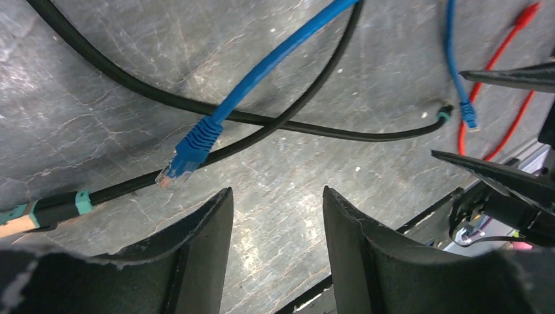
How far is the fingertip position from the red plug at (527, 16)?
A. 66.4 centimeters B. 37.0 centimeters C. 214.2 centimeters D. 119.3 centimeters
B.
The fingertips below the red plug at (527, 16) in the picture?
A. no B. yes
B.
